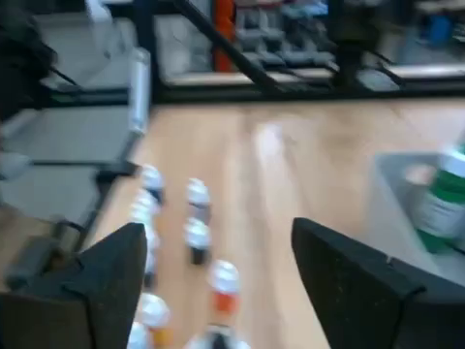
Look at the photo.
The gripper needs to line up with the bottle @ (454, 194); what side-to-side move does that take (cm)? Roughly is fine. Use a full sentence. The side-to-side move that centers the gripper on the bottle @ (454, 194) is 20 centimeters right.
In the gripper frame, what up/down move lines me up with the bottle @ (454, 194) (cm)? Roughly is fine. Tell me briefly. The gripper should go 4 centimeters down.
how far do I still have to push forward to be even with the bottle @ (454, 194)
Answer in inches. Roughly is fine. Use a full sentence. Along the gripper's pointing direction, the bottle @ (454, 194) lies ahead of the fingertips by 5 inches.
